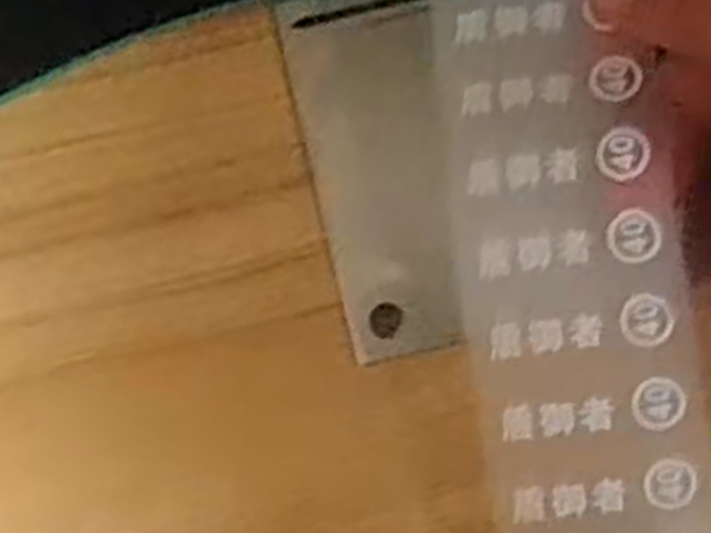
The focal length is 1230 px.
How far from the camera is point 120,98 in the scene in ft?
0.866

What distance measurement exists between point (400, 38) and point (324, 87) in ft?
0.062

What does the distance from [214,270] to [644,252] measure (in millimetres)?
89

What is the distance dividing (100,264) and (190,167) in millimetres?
27

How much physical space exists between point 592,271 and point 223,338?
0.078 meters

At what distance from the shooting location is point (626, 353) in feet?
0.767

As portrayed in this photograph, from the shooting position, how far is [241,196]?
26.1 cm

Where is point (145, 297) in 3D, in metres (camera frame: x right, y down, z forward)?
(-0.043, 0.006, 0.260)

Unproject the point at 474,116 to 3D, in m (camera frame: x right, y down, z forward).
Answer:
(0.024, -0.030, 0.245)

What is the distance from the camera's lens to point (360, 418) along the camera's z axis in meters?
0.254

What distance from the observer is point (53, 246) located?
0.261 meters

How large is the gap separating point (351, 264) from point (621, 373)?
0.060 m

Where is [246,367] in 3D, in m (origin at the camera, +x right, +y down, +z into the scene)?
(-0.022, 0.021, 0.258)

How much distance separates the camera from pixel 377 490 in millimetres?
252

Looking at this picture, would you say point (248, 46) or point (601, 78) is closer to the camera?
point (601, 78)

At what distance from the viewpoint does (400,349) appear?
254 mm

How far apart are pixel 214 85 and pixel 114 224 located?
0.036 m

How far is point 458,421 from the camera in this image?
0.250m

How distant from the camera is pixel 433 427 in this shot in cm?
25.1

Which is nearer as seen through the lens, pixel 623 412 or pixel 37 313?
pixel 623 412

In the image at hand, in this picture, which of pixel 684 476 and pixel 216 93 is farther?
pixel 216 93
